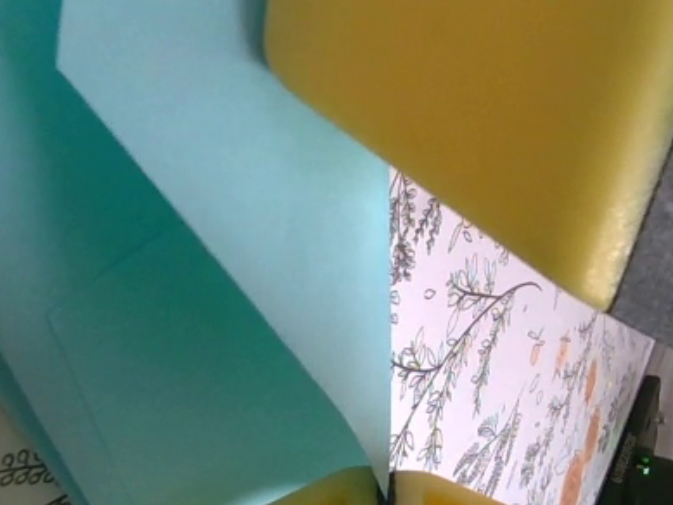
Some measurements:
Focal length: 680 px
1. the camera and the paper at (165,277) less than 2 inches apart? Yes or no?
No
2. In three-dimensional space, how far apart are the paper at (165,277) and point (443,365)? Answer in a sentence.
The paper at (165,277) and point (443,365) are 4.1 inches apart.
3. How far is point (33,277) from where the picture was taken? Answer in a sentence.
Point (33,277) has a depth from the camera of 3.0 inches.
